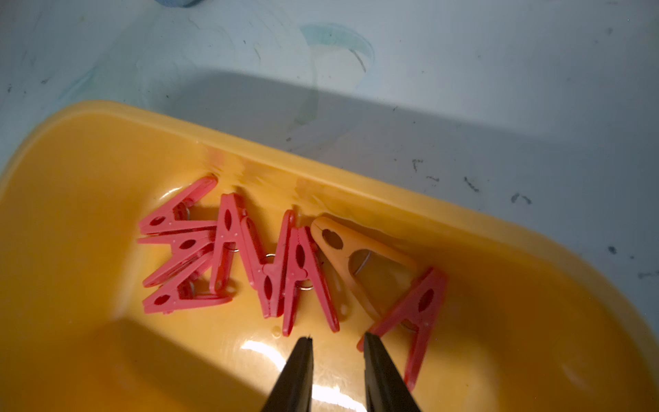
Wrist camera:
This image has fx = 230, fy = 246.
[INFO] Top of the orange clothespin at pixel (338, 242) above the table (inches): 0.6
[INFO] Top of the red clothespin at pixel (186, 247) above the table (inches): 0.7
